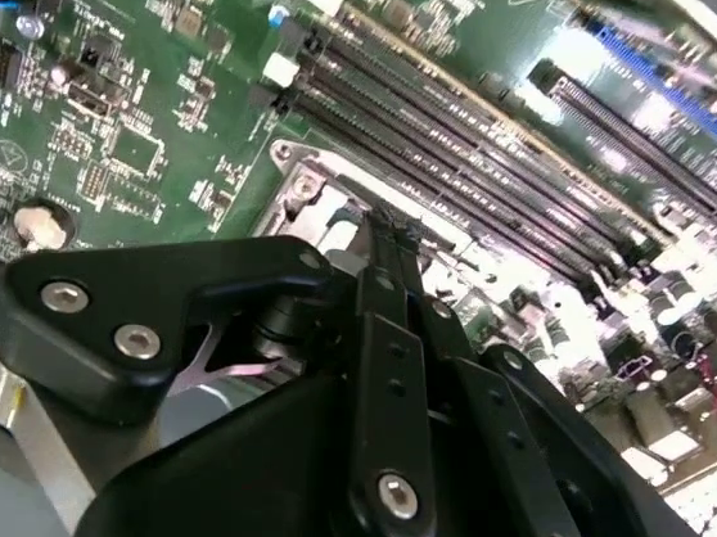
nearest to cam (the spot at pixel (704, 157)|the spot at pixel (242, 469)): the spot at pixel (242, 469)
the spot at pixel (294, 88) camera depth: 16 cm
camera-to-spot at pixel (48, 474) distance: 7 cm
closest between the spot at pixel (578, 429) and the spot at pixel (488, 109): the spot at pixel (578, 429)
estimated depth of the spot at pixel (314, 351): 11 cm
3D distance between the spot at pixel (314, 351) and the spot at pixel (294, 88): 9 cm
